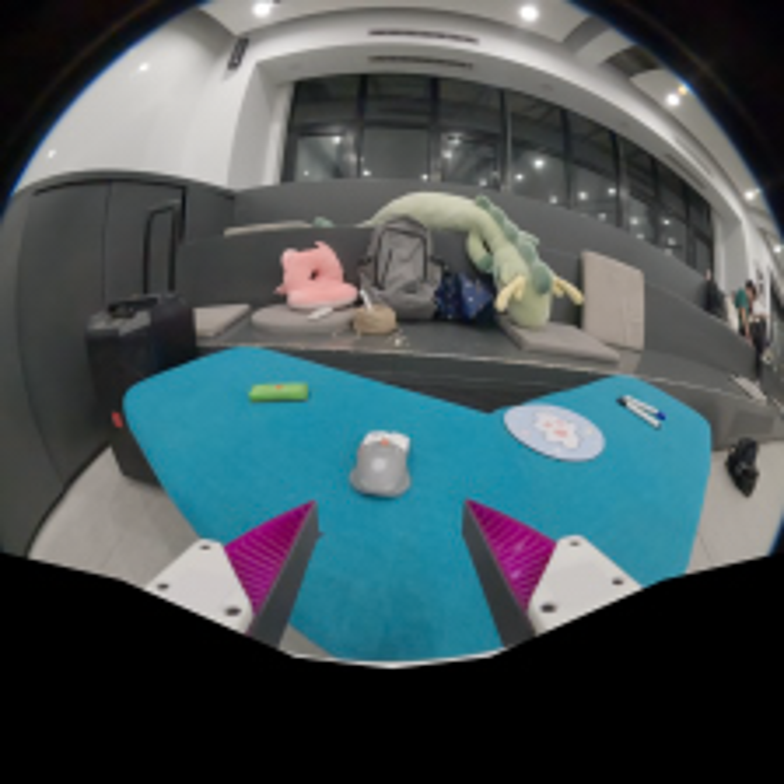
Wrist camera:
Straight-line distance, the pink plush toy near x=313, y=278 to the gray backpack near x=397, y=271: 15 inches.
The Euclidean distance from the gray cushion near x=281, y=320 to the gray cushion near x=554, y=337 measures 40 inches.
